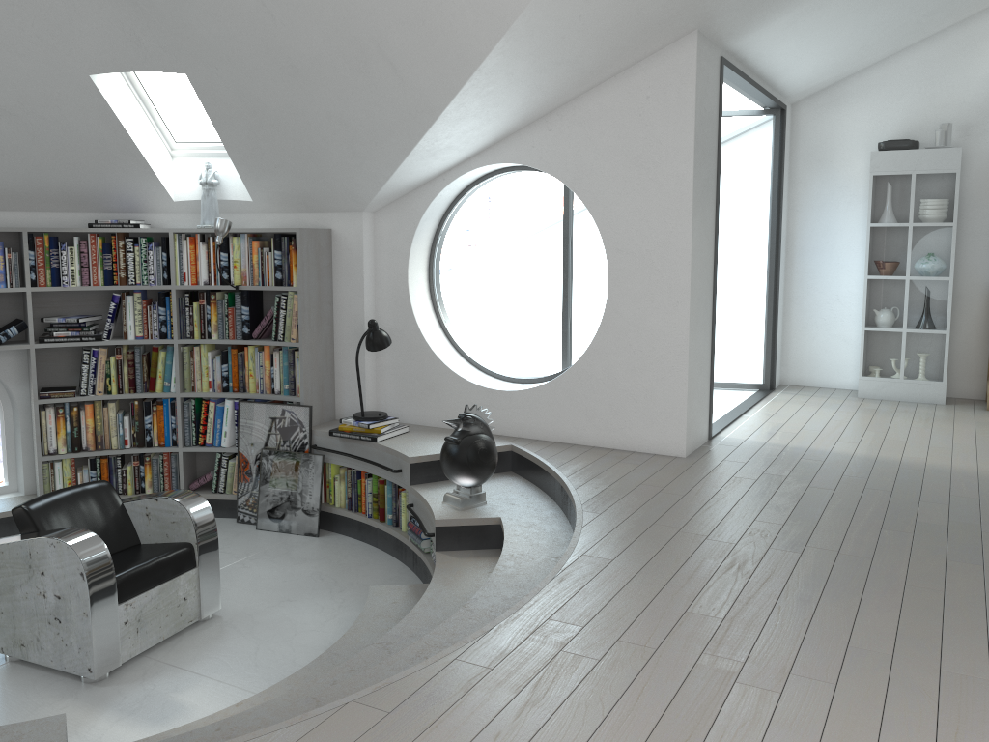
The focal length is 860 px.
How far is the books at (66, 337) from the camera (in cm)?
598.3
